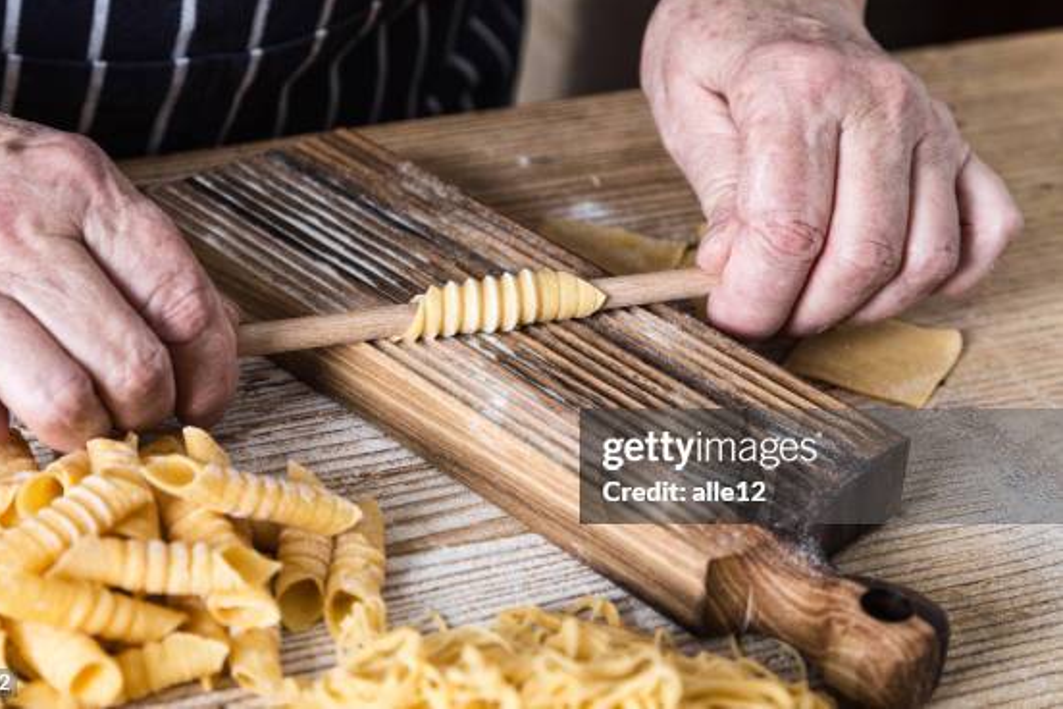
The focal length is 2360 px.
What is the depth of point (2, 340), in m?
0.61
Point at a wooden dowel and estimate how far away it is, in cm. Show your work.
Position in the image: (407, 311)
Edge pixels: (237, 345), (711, 280)
Size in the image = √((711 − 237)² + (345 − 280)²) = 478 px
Real size ≈ 13.7 cm
Depth = focal length × real size ÷ size in the image = 2360 × 13.7 ÷ 478 = 67.6 cm
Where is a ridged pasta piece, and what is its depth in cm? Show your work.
Position in the image: (164, 565)
Edge pixels: (56, 561), (276, 571)
Size in the image = √((276 − 56)² + (571 − 561)²) = 220 px
Real size ≈ 5.5 cm
Depth = focal length × real size ÷ size in the image = 2360 × 5.5 ÷ 220 = 59.0 cm
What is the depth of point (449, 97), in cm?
94.7
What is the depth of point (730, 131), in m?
0.74
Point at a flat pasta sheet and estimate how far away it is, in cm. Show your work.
Position in the image: (881, 359)
Edge pixels: (788, 359), (959, 357)
Size in the image = √((959 − 788)² + (359 − 357)²) = 171 px
Real size ≈ 5.3 cm
Depth = focal length × real size ÷ size in the image = 2360 × 5.3 ÷ 171 = 73.1 cm
